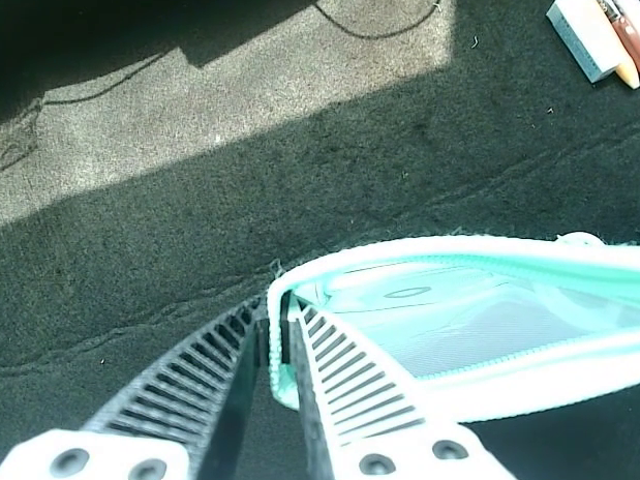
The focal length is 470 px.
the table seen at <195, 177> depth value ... 274 mm
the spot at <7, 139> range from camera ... 269 mm
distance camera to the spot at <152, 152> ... 273 mm
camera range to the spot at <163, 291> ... 282 mm
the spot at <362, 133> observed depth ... 271 mm
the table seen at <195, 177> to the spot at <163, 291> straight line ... 71 mm
